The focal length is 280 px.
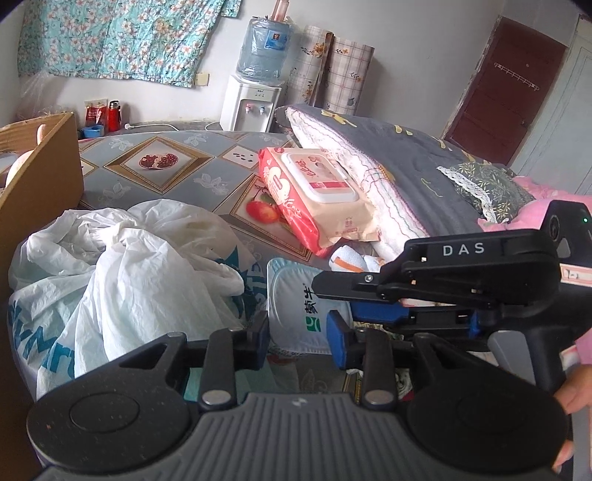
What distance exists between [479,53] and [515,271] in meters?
2.977

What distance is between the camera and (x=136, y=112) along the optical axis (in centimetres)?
137.9

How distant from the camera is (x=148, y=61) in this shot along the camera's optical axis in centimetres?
117.4

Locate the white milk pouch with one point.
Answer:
[296, 303]

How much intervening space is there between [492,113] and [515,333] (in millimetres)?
2707

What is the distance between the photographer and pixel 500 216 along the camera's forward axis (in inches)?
19.52

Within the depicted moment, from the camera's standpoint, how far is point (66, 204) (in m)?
0.224

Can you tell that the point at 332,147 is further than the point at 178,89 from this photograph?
No

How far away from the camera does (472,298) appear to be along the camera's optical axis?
0.491ft

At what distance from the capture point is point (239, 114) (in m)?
1.403

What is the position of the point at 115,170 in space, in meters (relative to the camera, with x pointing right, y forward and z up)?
(-0.265, 0.321, 0.119)

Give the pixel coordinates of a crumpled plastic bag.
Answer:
(122, 266)

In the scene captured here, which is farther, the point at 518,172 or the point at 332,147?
the point at 518,172

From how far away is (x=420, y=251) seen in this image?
14.5 cm

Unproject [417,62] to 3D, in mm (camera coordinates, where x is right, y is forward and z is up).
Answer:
(950, 1682, 1530)

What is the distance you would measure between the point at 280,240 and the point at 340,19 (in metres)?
1.788

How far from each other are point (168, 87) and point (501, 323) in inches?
74.04

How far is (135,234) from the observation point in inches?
5.59

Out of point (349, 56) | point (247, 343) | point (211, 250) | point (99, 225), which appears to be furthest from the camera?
point (349, 56)
